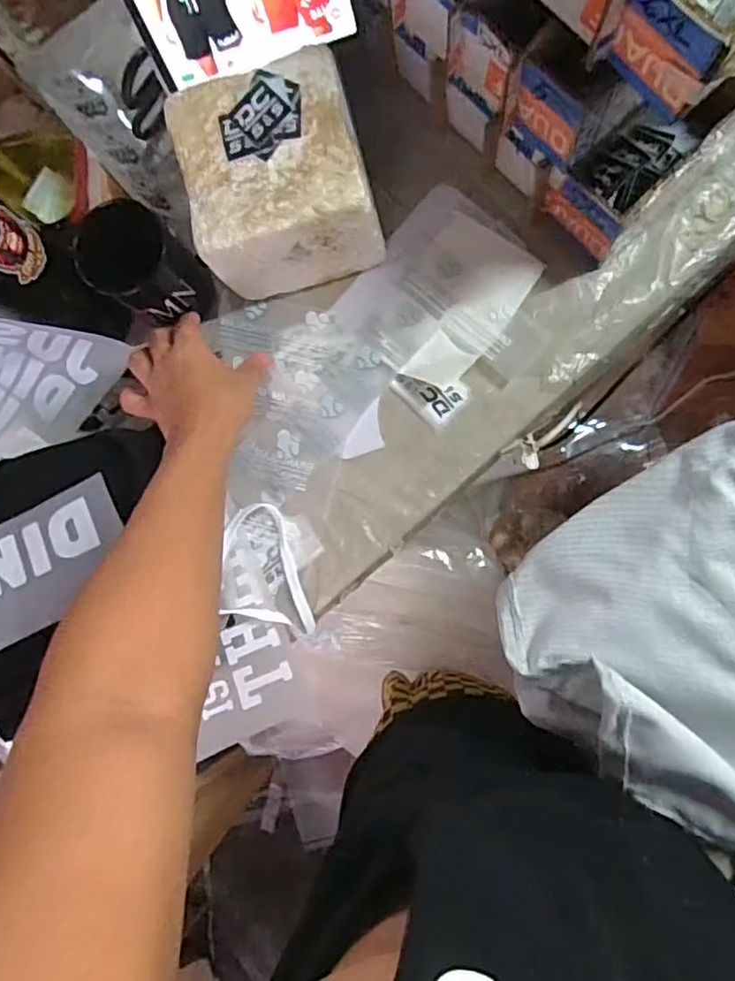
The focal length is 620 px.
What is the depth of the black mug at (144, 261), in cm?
53.9
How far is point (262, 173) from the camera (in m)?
0.469
